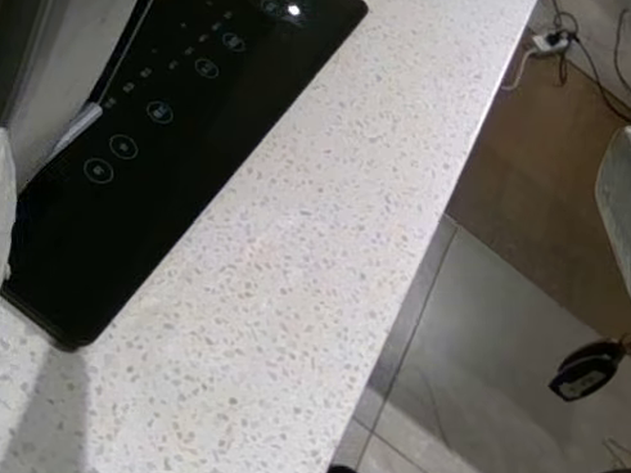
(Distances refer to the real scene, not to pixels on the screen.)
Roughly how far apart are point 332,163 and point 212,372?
0.141 meters

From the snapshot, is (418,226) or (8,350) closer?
(8,350)

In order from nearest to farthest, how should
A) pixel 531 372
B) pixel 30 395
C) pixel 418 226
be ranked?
1. pixel 30 395
2. pixel 418 226
3. pixel 531 372

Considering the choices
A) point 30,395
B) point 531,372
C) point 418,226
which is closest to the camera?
point 30,395

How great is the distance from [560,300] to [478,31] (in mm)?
1238

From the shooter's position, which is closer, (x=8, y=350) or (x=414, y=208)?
(x=8, y=350)

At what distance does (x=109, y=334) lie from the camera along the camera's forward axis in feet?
1.015

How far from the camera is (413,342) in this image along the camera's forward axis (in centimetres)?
146.4

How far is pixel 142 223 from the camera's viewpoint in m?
0.337

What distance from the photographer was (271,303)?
1.169 ft

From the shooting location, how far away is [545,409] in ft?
5.074

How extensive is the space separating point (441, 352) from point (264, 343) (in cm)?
117.8

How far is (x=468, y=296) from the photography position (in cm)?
159.5

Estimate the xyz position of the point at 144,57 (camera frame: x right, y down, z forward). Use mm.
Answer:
(-81, -85, 386)

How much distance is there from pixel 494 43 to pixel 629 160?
47.5 centimetres

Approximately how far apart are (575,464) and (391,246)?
4.061 feet

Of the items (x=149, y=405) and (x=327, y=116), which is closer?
(x=149, y=405)

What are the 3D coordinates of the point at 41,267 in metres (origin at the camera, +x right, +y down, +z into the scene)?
(-0.101, 0.012, 0.302)

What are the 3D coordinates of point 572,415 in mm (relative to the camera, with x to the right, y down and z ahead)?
(457, 320, 1565)

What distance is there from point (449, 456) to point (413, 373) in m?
0.143

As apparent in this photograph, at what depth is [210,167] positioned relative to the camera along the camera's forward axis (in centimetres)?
37.1

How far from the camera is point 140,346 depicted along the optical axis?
31.3 centimetres

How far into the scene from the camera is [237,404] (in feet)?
1.057
